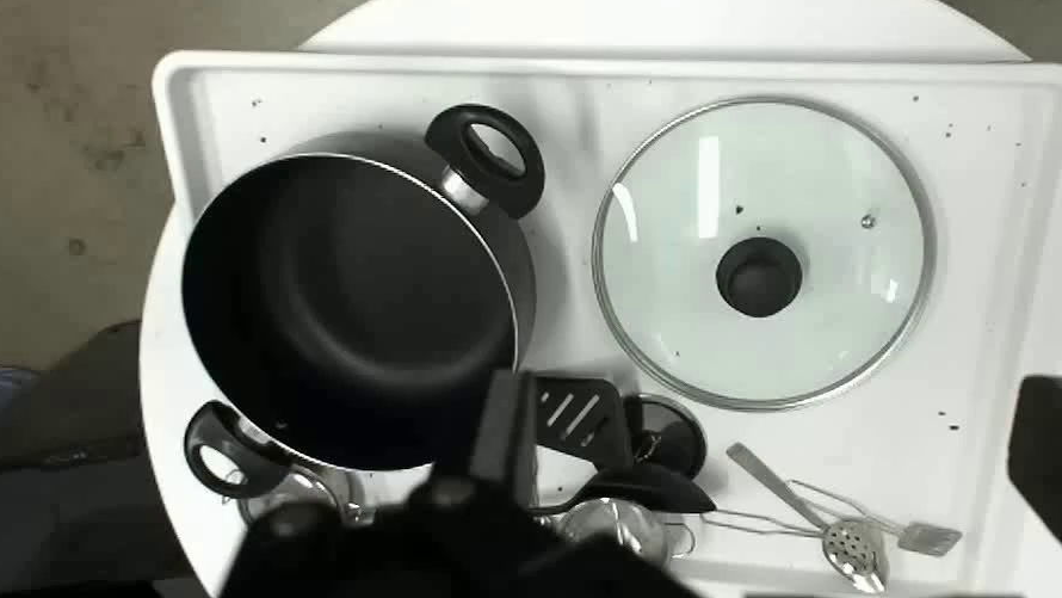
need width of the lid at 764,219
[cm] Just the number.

24.8

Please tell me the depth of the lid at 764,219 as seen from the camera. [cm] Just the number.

64.4

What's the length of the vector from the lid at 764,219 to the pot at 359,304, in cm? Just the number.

33.6

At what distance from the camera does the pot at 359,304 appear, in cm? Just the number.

72.5

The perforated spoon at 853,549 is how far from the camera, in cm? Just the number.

74.2

